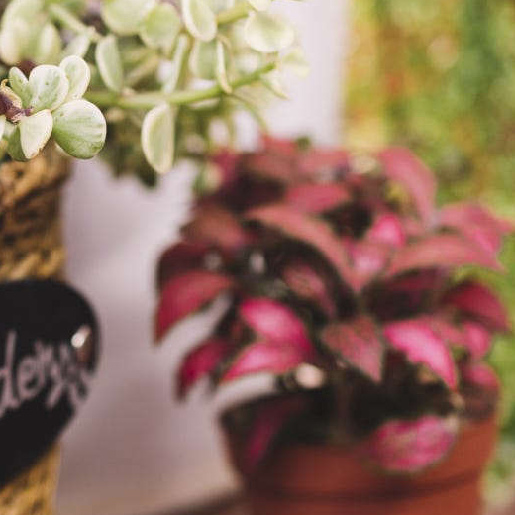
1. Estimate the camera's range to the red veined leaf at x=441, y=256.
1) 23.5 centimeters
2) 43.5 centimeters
2
